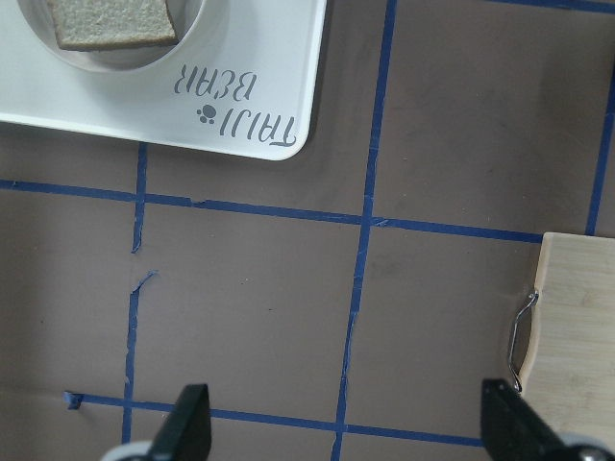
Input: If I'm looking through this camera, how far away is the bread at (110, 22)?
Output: 428 mm
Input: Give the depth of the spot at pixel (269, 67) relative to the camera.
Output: 460 mm
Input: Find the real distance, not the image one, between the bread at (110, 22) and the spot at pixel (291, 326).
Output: 357 mm
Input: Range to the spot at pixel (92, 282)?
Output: 493 mm
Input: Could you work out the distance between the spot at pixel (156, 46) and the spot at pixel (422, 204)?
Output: 315 mm
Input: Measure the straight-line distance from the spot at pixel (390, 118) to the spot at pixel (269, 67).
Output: 135 mm
